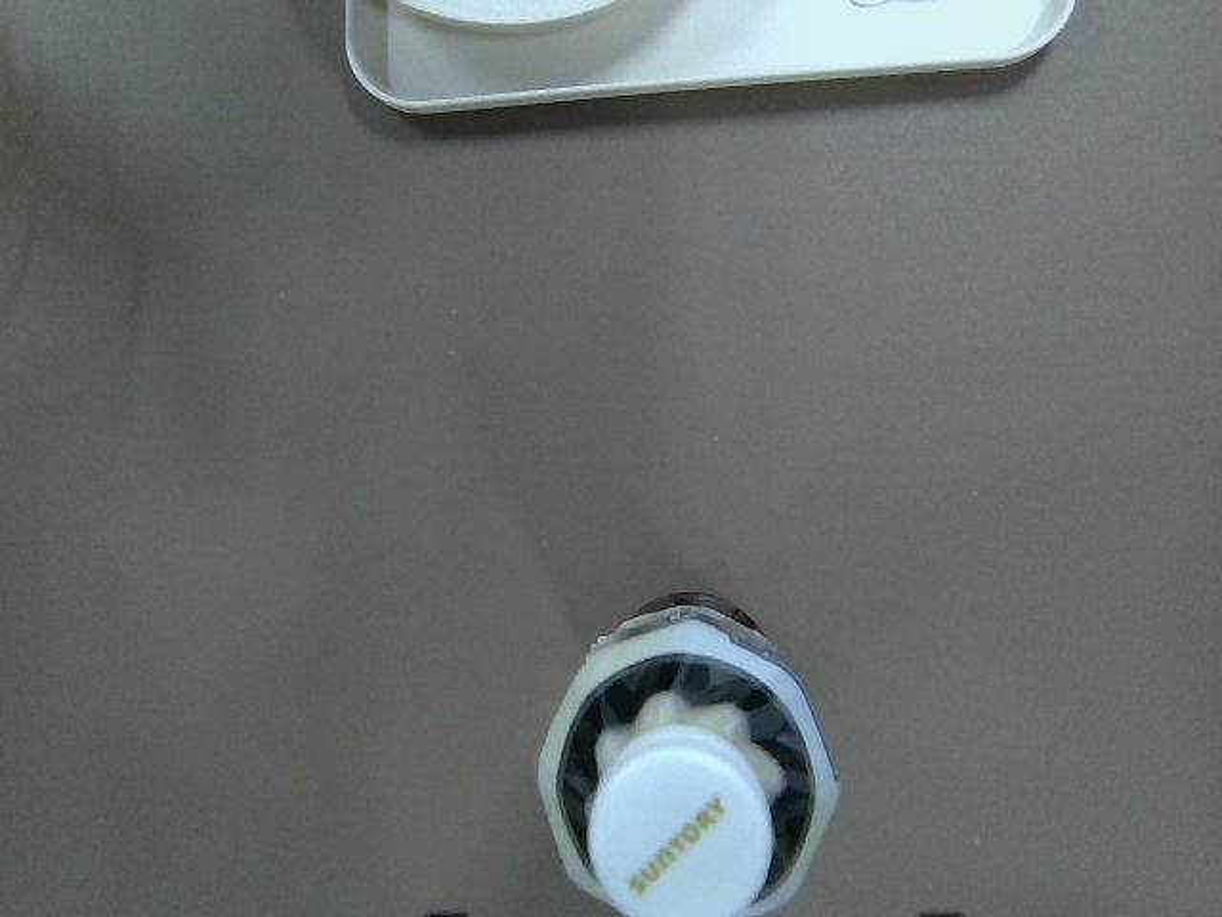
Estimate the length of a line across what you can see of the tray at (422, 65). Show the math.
True size ≈ 28.3 cm
Edge pixels: (348, 56), (1028, 56)
Size in pixels = 1028 - 348 = 680 px
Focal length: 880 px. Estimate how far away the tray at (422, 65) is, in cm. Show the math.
Distance = focal length × true size / size in pixels = 880 × 28.3 / 680 = 36.6 cm
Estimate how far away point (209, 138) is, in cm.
39.4
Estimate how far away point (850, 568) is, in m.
0.35
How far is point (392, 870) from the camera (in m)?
0.35
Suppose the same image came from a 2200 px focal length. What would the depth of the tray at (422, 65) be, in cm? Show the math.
Distance = focal length × true size / size in pixels = 2200 × 28.3 / 680 = 91.6 cm
